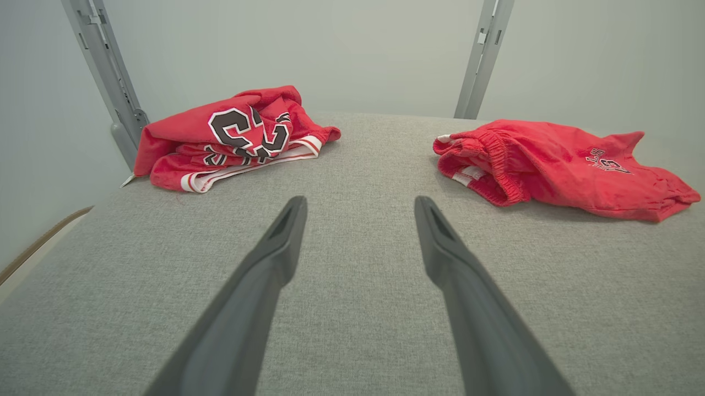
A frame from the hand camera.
I'm about to grab the jersey. How wide is it (centimeters)? Number only. 8.5
how long the jersey in real life
Give it in centimeters. Number only. 22.3
How far off is the shorts from whoever took this picture (centimeters)? Number only. 26.6
Please tell me the depth of the jersey as seen from the camera. Give it in centimeters. Number only. 28.8
